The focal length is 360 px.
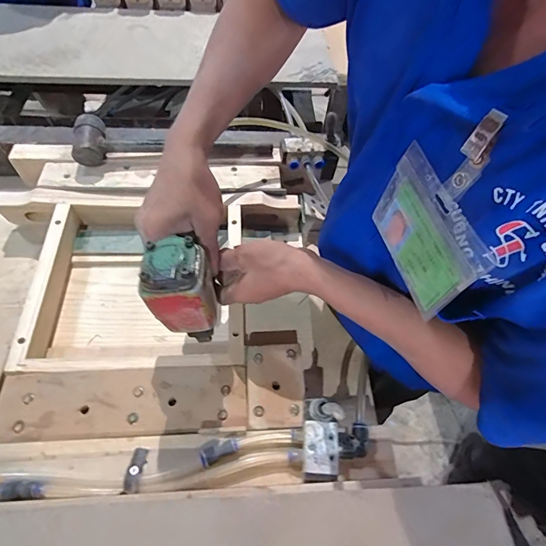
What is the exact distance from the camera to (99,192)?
59.2 centimetres

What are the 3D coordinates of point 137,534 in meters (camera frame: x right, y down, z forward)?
(-0.109, 0.211, 0.292)

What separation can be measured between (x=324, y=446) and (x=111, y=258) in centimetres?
43.0

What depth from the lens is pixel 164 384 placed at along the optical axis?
440 millimetres

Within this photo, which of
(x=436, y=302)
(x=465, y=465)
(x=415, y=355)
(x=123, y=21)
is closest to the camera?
(x=436, y=302)

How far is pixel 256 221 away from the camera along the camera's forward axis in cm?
64.6

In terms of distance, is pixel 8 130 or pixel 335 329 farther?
pixel 8 130

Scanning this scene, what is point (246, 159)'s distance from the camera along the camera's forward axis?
0.65 m

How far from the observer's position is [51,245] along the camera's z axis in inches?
21.34

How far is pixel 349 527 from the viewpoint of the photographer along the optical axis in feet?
0.98

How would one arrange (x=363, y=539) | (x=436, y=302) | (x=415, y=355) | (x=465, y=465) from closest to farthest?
(x=436, y=302) < (x=363, y=539) < (x=415, y=355) < (x=465, y=465)

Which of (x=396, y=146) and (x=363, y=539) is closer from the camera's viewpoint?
(x=396, y=146)

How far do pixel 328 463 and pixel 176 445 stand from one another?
163 mm

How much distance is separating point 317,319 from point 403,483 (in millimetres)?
266

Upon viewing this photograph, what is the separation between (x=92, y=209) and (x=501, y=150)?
581 mm

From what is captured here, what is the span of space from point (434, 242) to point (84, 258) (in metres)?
0.54

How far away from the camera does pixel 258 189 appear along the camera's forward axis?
61.9 cm

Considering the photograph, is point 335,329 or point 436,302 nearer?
point 436,302

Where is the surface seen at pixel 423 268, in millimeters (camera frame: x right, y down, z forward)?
(105, -3, 255)

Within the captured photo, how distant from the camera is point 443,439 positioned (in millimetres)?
1250

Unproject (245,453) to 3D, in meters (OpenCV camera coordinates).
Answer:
(-0.030, 0.194, 0.391)

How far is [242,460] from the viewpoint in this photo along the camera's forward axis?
1.267ft

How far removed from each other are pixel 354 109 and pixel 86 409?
1.451 feet
